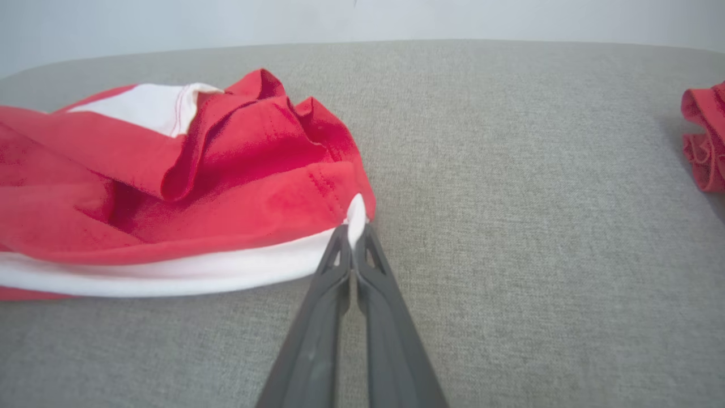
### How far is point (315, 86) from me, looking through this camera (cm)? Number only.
23.4

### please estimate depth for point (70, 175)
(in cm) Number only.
14.0

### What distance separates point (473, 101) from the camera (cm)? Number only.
20.5

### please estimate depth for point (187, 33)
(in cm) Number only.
48.0

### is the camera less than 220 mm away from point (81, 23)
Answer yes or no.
No.

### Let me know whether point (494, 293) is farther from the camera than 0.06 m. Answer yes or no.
Yes.

